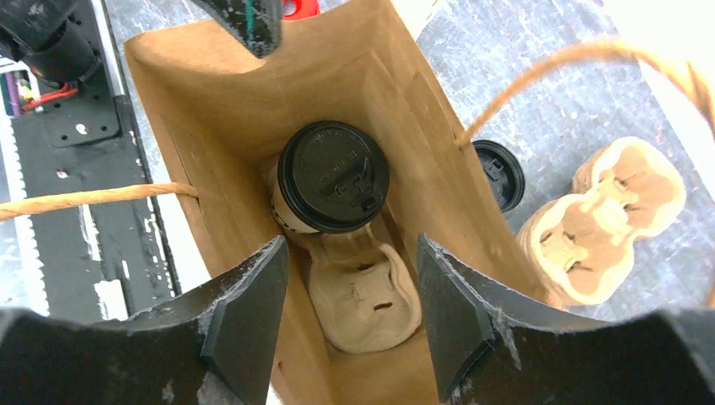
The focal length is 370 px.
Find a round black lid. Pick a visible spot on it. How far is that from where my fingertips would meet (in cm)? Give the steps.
Where the fingertips would meet: at (351, 244), depth: about 15.0 cm
Round black lid: at (500, 164), depth: about 45.3 cm
Ahead = object depth - fingertip depth = 45.3 - 15.0 = 30.3 cm
Right of the fingertips: about 18.2 cm
Down from the fingertips: about -6.5 cm
Straight-line distance = sqrt(ahead^2 + right^2 + down^2) = sqrt(30.3^2 + 18.2^2 + (-6.5)^2) = 35.9 cm
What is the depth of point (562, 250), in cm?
42.3
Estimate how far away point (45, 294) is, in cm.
36.1
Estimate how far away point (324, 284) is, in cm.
36.7
